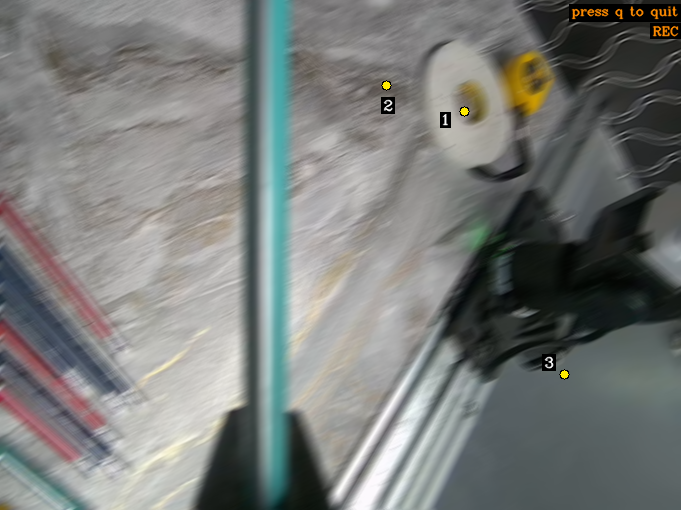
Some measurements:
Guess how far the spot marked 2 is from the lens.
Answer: 38.3 cm
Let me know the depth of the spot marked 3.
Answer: 50.6 cm
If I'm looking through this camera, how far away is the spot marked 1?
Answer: 44.3 cm
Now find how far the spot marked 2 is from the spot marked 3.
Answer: 34.9 cm
